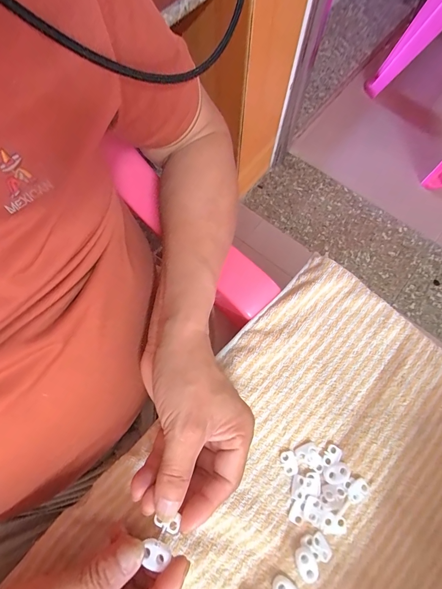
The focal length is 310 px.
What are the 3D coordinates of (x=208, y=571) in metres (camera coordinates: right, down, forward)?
(-0.010, 0.216, 0.243)

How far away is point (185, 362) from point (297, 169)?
0.901m

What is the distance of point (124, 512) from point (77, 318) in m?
0.164

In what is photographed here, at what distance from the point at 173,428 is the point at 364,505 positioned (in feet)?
0.602

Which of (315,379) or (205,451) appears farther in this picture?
(315,379)

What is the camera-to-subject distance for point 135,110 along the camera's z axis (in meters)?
0.248

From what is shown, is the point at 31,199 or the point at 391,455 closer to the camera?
the point at 31,199

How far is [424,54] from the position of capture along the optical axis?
3.109 ft

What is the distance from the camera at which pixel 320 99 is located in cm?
95.4

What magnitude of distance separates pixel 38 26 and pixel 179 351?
20.0cm

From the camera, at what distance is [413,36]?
1.107 metres

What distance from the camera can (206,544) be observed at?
25.0cm

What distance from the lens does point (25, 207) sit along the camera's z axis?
0.178m

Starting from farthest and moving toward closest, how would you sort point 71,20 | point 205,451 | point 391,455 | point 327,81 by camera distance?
point 327,81
point 391,455
point 205,451
point 71,20

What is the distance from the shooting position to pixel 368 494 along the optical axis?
26.1 cm

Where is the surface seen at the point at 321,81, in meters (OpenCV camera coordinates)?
(0.325, -0.690, 1.009)

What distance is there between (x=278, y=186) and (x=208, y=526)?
2.933 feet

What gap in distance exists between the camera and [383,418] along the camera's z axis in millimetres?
281

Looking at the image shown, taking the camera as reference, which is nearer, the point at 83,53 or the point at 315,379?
the point at 83,53

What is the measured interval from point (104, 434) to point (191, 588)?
0.134 metres

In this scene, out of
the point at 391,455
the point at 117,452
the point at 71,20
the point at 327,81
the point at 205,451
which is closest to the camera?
the point at 71,20

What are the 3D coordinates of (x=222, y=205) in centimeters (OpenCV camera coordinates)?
(0.2, -8.4, 29.7)

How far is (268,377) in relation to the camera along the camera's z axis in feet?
0.954
